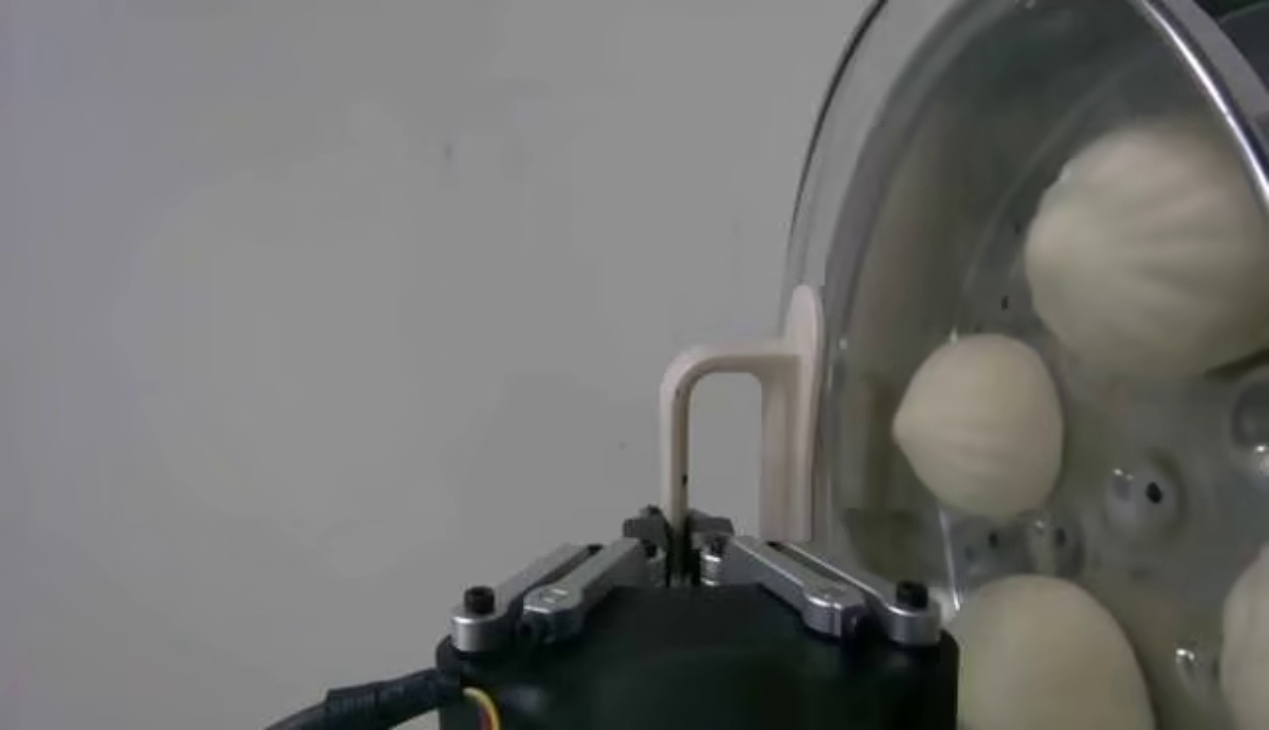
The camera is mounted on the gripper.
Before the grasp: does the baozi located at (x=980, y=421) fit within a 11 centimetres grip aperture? yep
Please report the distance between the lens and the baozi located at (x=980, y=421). 10 inches
